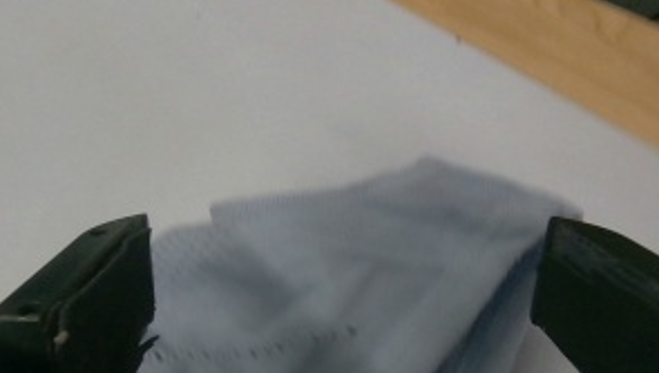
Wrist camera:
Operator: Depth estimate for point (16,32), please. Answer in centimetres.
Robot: 30.7 centimetres.
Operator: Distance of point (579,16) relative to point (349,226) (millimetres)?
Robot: 208 millimetres.
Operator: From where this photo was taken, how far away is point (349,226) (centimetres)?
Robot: 19.2 centimetres.
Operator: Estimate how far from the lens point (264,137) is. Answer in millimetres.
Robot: 238 millimetres.
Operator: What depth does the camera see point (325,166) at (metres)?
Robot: 0.225 metres.
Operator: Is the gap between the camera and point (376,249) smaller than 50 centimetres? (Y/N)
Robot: Y.
